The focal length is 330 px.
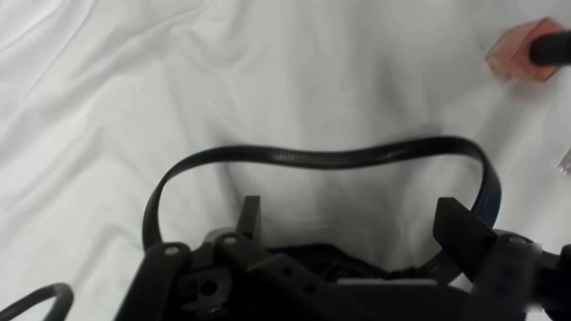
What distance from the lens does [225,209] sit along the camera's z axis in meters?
0.310

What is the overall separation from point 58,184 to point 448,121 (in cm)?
37.7

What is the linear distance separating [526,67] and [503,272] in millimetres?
160

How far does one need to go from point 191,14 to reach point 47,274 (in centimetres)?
34.2

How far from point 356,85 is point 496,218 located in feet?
0.498

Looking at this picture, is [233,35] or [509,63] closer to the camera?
[509,63]

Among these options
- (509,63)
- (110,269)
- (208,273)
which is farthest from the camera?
(110,269)

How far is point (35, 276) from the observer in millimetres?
387

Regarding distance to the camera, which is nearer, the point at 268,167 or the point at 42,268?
the point at 268,167

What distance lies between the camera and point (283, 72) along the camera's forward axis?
0.262 meters

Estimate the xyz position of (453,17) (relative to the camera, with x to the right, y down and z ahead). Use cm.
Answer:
(11.5, -10.1, 22.7)

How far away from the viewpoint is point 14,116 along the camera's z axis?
1.075 feet

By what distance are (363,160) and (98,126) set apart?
0.249 metres

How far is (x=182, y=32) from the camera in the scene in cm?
27.0

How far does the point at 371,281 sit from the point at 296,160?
18.6 cm

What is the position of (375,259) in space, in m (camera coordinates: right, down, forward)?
(0.078, 0.086, 0.291)

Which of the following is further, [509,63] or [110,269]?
[110,269]

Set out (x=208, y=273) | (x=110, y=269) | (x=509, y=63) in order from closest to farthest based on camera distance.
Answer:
1. (x=208, y=273)
2. (x=509, y=63)
3. (x=110, y=269)

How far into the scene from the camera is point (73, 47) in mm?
293

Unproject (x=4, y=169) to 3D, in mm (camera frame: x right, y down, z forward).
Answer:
(-303, 8, 351)

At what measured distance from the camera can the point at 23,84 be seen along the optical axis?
1.034ft

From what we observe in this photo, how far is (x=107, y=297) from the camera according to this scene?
0.370 metres

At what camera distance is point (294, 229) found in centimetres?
30.1
